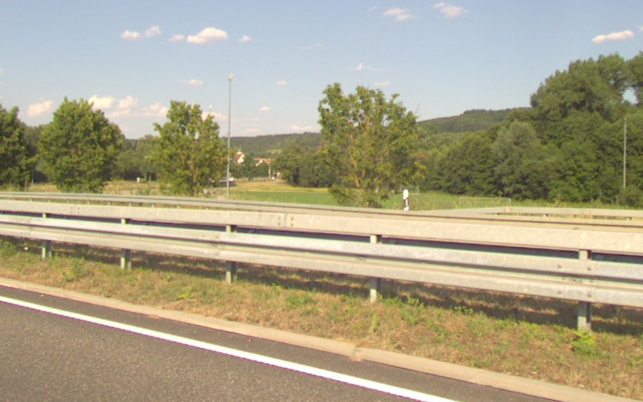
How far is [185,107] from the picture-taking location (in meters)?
49.1

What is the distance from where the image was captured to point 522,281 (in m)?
5.74

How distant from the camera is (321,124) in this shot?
40496 millimetres

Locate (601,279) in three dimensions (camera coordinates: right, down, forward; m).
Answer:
(2.31, 0.62, 6.08)

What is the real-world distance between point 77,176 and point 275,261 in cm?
5456

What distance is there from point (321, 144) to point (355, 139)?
6.36ft

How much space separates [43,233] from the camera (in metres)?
11.3

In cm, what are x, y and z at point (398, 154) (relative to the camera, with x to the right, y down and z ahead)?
(400, -240, 3775)

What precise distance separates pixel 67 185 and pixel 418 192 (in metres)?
32.4

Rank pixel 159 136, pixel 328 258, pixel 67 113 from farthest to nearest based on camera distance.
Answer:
1. pixel 67 113
2. pixel 159 136
3. pixel 328 258

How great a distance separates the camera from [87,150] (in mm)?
60666

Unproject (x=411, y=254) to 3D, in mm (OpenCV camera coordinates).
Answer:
(829, 475, 6684)

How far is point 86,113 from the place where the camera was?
58895 millimetres

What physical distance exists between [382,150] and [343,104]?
3.51m

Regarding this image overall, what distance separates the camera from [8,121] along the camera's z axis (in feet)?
222

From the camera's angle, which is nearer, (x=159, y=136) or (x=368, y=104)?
(x=368, y=104)

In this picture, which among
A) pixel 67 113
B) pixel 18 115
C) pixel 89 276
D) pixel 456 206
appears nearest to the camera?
pixel 89 276

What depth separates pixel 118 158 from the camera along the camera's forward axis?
6016 centimetres

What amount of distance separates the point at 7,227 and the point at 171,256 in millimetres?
5084

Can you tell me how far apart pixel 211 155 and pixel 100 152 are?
16190 mm

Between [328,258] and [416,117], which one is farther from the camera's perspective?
[416,117]

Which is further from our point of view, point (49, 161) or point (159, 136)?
point (49, 161)

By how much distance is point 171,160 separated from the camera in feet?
156
